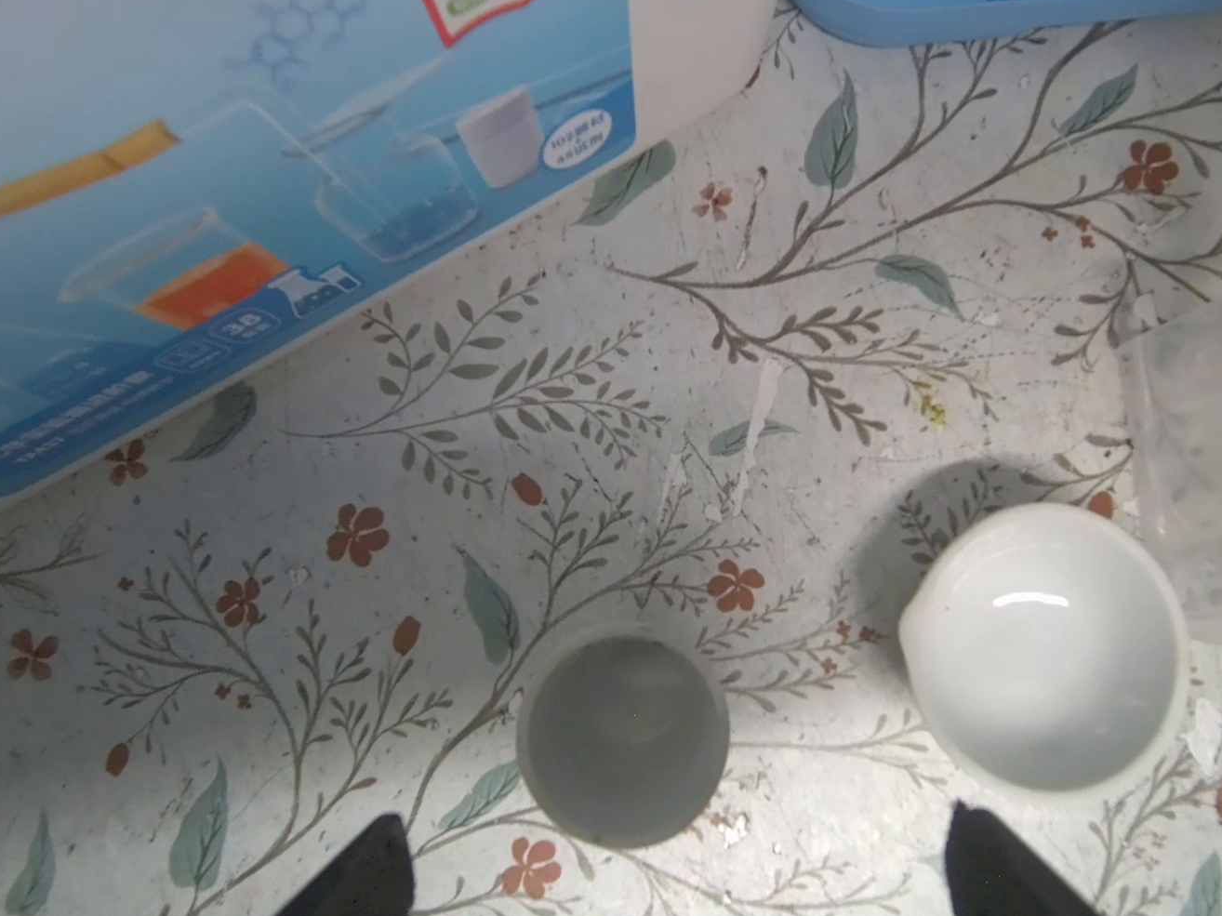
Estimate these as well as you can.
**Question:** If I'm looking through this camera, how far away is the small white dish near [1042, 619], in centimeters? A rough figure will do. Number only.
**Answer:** 16

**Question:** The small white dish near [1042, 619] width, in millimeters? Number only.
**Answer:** 65

